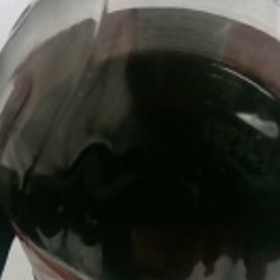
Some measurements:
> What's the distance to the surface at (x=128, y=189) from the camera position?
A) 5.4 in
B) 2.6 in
B)
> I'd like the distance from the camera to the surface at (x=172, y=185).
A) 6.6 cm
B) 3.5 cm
A)
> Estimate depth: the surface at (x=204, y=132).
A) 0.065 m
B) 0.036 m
A)
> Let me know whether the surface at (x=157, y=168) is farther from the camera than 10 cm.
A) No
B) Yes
A)
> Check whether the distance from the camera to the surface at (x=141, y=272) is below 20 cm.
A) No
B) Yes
B)
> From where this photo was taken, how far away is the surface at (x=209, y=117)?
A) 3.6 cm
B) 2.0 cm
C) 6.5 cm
C)
